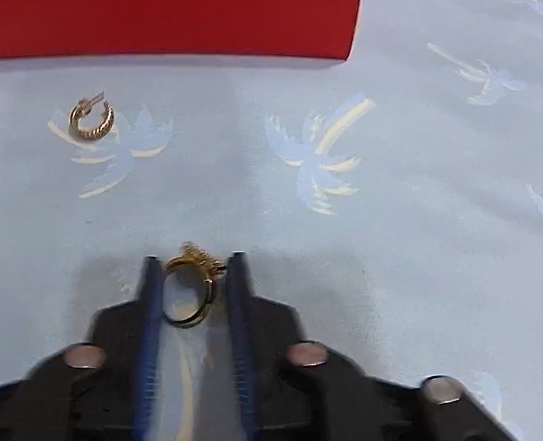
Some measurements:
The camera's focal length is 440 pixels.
[request] Point column 145, row 93 — depth? Answer in cm. A rough figure will do. Just the number.
[reply] 16
[request] So how far away from us is point column 516, row 80 in this picture? Answer in cm. A rough figure will do. Just the number.
[reply] 19
[request] distance camera point column 133, row 271
Answer in cm. A rough figure will do. Just the number.
[reply] 13
[request] Point column 145, row 93 to point column 461, row 306, how far? Answer in cm. A rough figure will do. Just the number.
[reply] 14
